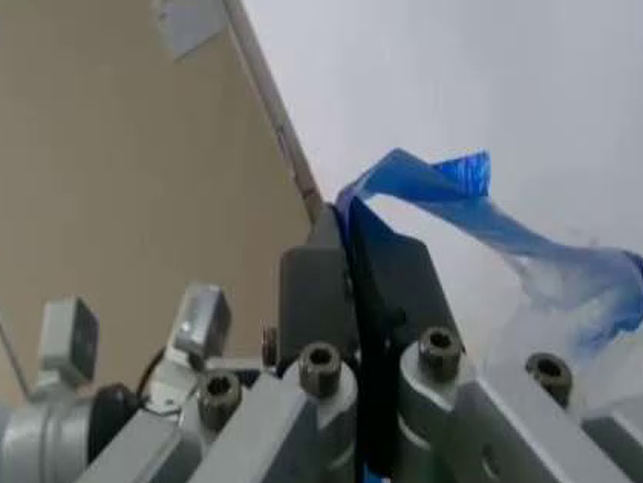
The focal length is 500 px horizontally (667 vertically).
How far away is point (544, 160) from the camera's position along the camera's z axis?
0.52 m

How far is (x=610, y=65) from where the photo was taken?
1.391 feet

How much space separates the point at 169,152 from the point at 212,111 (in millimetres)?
230

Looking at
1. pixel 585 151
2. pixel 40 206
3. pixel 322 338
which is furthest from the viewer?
pixel 40 206

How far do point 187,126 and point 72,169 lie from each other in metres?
0.49

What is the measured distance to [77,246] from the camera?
6.537ft

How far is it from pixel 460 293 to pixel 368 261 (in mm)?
630

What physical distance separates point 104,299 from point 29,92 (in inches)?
28.05

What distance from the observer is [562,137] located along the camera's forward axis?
48.8 centimetres

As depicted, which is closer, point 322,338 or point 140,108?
point 322,338

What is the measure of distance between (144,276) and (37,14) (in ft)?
3.06

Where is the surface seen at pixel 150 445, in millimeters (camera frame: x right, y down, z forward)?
(-26, 23, 75)

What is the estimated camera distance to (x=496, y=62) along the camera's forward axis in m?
0.52

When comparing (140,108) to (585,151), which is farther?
(140,108)

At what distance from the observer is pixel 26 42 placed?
1.96 metres

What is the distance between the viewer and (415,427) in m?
0.09

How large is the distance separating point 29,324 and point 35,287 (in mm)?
113

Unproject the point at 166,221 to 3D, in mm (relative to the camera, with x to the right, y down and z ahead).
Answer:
(-665, -63, 2077)

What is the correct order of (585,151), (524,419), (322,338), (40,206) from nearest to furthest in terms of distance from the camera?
1. (524,419)
2. (322,338)
3. (585,151)
4. (40,206)

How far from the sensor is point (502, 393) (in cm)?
7.7

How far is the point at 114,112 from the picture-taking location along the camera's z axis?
2035mm

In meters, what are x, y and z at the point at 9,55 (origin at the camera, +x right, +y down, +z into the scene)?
(-1.288, -0.573, 1.944)

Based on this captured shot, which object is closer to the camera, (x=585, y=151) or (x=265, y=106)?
(x=585, y=151)
